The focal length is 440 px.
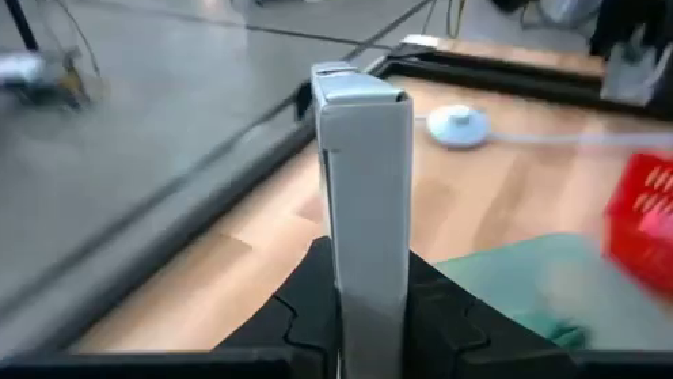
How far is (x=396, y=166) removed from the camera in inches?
2.63

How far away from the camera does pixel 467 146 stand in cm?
50.1

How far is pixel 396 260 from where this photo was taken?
0.241 feet

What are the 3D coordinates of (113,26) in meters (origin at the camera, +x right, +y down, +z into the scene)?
(-1.790, -1.305, 3.418)

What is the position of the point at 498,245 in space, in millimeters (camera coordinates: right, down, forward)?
(138, 47, 380)

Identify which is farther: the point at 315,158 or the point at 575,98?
the point at 575,98

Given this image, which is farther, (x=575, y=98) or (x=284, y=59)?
(x=284, y=59)

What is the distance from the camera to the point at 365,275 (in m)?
0.07

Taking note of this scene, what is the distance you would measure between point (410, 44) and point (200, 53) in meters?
2.58

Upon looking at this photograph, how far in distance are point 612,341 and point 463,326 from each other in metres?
0.30

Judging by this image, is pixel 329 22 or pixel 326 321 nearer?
pixel 326 321

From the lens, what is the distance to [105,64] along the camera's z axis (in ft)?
9.47

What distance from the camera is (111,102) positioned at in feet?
8.08

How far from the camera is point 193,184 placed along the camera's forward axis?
185.7cm

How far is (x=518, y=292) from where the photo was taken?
0.34 metres

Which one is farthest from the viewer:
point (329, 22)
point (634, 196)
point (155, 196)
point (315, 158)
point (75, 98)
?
point (329, 22)

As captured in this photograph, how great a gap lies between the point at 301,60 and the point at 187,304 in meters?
2.65

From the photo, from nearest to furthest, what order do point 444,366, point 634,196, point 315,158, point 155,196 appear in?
point 444,366, point 634,196, point 315,158, point 155,196

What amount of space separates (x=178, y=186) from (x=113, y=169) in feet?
1.21

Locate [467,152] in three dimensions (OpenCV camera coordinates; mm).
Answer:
(147, -41, 499)

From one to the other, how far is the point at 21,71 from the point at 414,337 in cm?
291.7

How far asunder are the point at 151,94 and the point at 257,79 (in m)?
0.62

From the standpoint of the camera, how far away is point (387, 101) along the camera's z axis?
0.06 meters
